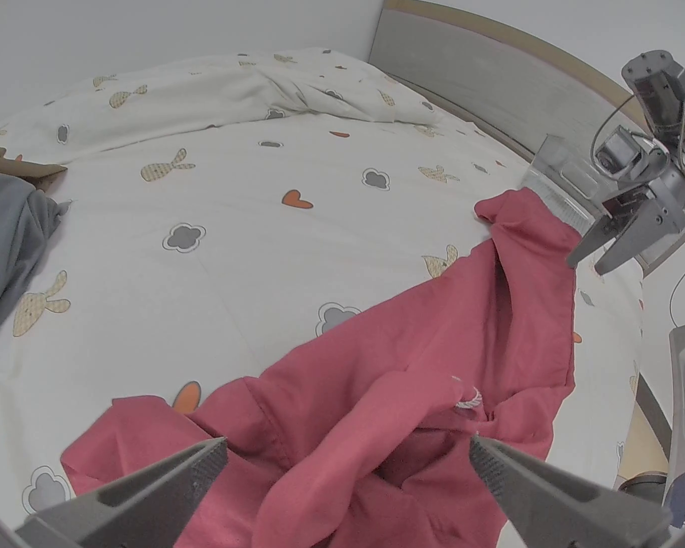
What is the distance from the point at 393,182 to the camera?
0.409m

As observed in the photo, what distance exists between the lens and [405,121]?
632 millimetres

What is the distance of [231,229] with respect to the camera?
0.276 metres

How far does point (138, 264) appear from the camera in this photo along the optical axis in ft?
0.734

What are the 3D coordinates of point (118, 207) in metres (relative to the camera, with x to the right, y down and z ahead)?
(-0.287, -0.096, 0.271)

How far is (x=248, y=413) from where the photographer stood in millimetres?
132

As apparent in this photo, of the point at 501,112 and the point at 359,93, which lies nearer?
the point at 359,93

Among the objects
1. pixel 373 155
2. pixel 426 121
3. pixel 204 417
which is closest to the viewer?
pixel 204 417

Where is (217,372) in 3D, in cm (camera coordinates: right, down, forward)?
(-9.6, 7.3, 17.7)

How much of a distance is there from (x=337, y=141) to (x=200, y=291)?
0.380 metres

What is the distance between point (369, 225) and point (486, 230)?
202 mm

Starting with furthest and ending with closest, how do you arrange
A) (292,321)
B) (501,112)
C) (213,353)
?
1. (501,112)
2. (292,321)
3. (213,353)

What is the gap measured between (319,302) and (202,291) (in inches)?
4.27

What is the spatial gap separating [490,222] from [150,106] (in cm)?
65.6

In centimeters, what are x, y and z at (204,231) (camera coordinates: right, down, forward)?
(-15.0, -5.0, 26.7)

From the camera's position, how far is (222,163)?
0.363m

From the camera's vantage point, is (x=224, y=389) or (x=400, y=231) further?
(x=400, y=231)

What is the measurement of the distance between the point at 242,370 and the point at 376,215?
0.814 ft

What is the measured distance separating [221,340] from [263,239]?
4.72 inches

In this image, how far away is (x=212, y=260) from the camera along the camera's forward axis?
0.243 metres

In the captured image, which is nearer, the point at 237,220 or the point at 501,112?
the point at 237,220

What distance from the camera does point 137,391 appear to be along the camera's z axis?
0.152 m

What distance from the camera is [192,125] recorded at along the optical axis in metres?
0.430
